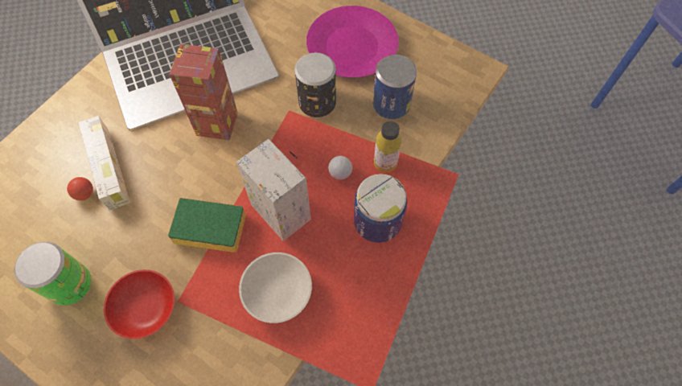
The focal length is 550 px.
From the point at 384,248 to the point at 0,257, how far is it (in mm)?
663

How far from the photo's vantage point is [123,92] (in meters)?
1.087

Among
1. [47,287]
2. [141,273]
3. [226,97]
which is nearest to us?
[47,287]

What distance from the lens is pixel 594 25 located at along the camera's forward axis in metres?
2.102

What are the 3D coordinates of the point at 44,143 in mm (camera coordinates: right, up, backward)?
(-565, 94, -1050)

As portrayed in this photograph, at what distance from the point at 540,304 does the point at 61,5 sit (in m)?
2.055

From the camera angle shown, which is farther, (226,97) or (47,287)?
(226,97)

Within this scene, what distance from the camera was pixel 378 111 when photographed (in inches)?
41.95

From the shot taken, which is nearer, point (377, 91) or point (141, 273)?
point (141, 273)

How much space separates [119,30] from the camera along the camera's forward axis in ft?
3.685

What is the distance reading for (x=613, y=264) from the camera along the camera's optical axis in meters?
1.682

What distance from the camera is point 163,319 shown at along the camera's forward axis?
888 millimetres

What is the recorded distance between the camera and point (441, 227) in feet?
5.699

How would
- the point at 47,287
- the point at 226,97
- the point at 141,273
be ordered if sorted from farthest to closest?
the point at 226,97 → the point at 141,273 → the point at 47,287

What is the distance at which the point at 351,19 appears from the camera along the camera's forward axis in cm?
117.3

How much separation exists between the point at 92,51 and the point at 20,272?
57.22 inches

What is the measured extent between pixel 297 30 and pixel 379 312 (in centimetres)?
62.5

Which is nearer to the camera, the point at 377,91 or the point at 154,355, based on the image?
the point at 154,355

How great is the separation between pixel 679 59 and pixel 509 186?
0.829 m

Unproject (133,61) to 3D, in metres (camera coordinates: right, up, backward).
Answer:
(-0.421, 0.267, -1.120)

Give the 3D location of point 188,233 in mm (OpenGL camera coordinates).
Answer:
(-258, -69, -930)

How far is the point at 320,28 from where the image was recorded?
1157mm

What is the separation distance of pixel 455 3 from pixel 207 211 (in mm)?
1582
